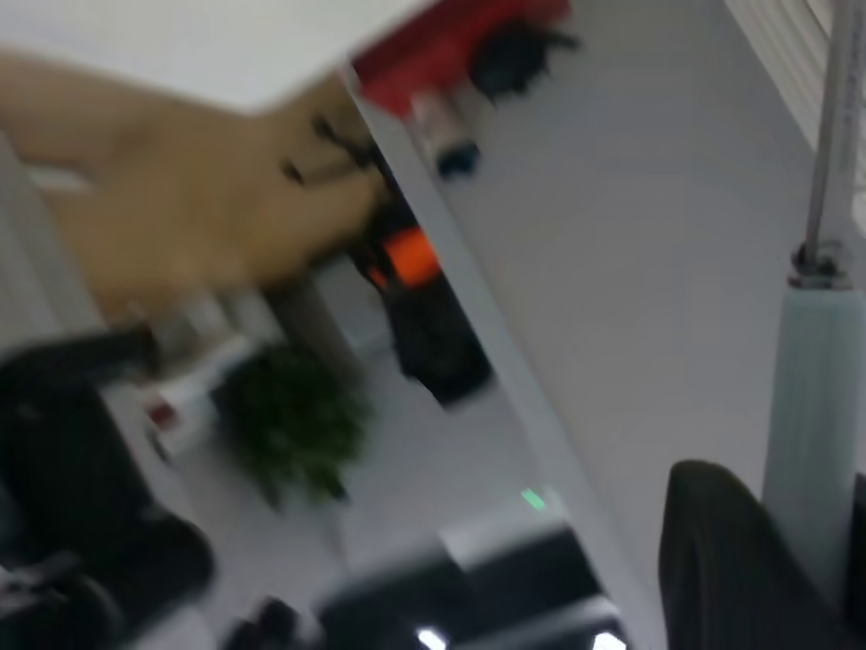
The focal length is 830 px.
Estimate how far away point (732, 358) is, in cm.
138.9
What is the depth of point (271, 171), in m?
3.453
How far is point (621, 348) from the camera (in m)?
1.458
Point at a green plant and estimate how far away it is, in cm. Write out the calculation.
Pixel: (292, 419)
Endpoints: (247, 361), (345, 491)
Size in the image = sqrt((345 - 247)^2 + (491 - 361)^2) = 163 px
True size: about 89.8 cm
Distance = focal length * true size / size in the image = 830 * 89.8 / 163 = 457.3 cm
